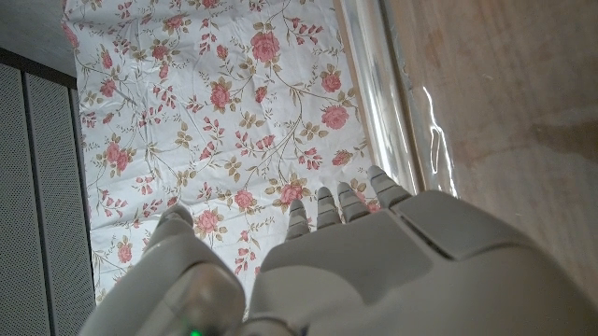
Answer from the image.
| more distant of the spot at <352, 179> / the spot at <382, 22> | the spot at <352, 179> |
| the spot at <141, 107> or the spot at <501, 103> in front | the spot at <501, 103> |
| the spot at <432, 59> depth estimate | 18.2 cm |
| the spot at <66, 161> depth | 115.3 cm |
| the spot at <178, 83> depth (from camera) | 61.4 cm |
